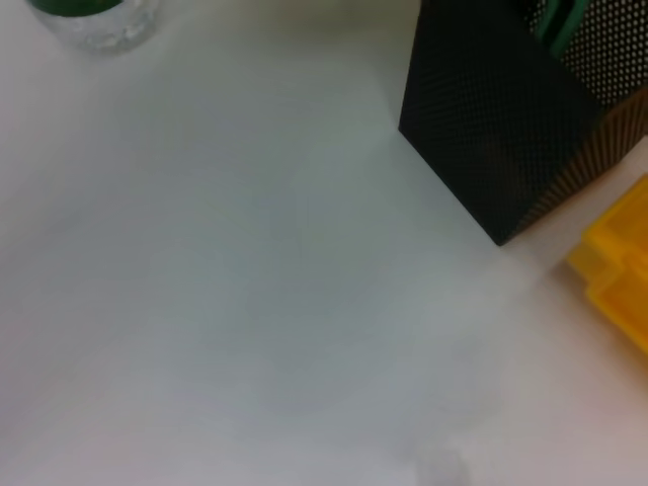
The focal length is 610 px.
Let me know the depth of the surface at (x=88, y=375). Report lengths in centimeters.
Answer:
Estimated at 24.6 centimeters.
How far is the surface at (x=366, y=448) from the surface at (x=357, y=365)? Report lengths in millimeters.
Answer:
I'd say 31 millimeters.
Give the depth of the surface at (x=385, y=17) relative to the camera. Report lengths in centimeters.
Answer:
29.7 centimeters or so.
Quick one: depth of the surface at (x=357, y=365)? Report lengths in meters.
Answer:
Estimated at 0.245 meters.
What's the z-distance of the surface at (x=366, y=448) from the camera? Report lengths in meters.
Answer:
0.236 meters.
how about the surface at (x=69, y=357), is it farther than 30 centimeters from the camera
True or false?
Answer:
False
